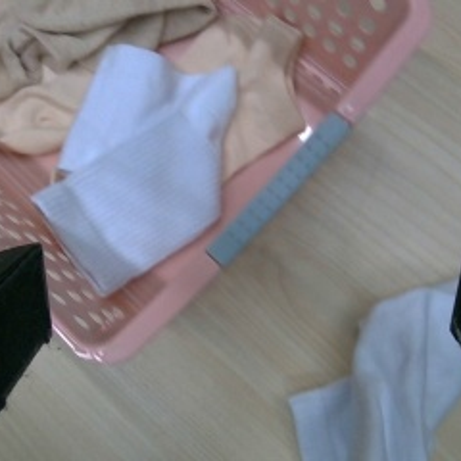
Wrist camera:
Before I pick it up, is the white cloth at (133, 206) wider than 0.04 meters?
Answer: Yes.
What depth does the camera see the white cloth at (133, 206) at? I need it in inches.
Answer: Somewhere near 9 inches.
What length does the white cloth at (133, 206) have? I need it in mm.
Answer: 136 millimeters.
